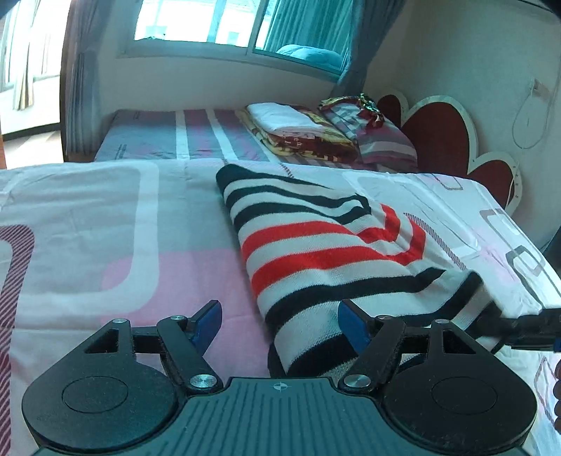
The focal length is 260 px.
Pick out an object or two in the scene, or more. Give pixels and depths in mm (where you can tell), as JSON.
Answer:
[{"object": "folded striped sweater", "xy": [325, 245]}, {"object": "heart-shaped headboard", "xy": [441, 137], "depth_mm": 1461}, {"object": "bed", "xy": [105, 228], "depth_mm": 231}]

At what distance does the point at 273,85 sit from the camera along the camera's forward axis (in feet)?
5.431

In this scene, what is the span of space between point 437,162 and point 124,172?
1.843m

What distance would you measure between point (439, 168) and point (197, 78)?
174.0cm

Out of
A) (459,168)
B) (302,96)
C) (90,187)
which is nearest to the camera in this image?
(90,187)

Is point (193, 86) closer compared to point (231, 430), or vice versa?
point (231, 430)

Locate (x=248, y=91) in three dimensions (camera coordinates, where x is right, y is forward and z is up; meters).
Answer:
(-0.236, 1.616, 1.076)

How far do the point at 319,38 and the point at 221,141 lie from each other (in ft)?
7.631

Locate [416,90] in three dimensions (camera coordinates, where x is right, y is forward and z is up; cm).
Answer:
(105.6, 160.4, 120.6)

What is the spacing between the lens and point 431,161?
1565 mm

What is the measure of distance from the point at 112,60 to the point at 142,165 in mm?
1478

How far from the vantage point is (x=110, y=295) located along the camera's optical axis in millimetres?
185

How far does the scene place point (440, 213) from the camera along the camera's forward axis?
508 mm

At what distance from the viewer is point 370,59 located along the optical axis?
1644mm

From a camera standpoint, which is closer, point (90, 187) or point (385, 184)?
point (90, 187)

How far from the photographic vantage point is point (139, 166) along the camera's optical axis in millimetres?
327

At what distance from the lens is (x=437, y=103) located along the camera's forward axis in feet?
4.690

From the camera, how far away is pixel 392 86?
180.0cm
